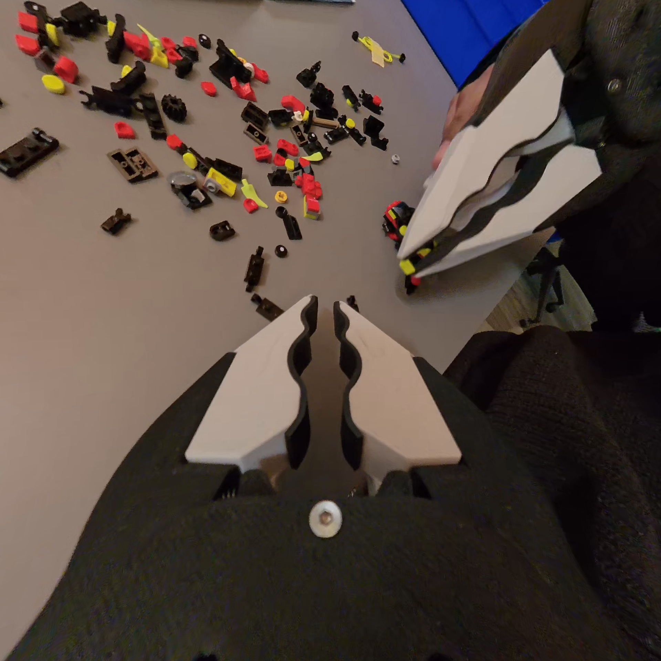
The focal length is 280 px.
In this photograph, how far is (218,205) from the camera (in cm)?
16.9

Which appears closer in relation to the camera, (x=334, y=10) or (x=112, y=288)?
(x=112, y=288)

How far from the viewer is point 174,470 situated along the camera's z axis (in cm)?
6.2

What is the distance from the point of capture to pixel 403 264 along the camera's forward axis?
15.4cm

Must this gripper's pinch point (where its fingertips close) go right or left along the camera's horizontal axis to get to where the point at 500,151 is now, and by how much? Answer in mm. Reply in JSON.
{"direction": "right", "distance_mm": 80}

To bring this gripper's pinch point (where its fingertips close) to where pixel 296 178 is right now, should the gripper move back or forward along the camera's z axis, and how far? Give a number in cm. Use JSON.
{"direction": "forward", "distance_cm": 4.7}

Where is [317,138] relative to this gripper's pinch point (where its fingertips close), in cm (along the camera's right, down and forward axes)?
(-1.0, -14.1, 7.3)

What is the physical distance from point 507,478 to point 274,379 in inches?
2.50

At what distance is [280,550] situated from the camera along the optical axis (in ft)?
0.15

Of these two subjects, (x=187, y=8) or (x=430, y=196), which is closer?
(x=430, y=196)

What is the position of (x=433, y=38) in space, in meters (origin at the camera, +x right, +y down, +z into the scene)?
(0.135, -0.381, 0.362)

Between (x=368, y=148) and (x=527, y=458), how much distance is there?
0.27 m

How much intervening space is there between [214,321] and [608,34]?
219 mm

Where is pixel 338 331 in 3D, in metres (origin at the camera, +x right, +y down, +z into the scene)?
(0.004, 0.000, 0.133)

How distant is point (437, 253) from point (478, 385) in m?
0.13

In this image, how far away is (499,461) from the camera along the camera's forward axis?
64 mm

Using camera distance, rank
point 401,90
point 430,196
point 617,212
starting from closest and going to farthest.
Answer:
1. point 430,196
2. point 617,212
3. point 401,90

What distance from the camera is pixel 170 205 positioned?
0.15 meters

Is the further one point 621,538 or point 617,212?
point 617,212

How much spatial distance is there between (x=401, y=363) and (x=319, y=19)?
356mm

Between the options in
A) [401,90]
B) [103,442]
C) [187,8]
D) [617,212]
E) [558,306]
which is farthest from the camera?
[558,306]

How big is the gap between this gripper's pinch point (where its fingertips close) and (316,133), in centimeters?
16.4

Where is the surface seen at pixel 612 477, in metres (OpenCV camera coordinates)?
(0.149, 0.078, 0.147)

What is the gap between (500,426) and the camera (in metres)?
0.19

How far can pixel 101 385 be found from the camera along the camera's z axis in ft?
0.40

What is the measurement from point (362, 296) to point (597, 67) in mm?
154

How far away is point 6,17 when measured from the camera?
0.14 metres
